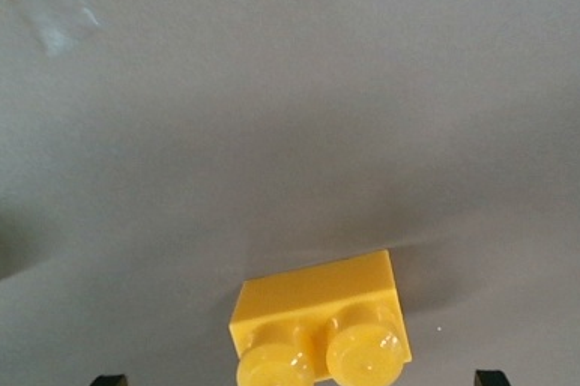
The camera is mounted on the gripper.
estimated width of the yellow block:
2 in
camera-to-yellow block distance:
8 in
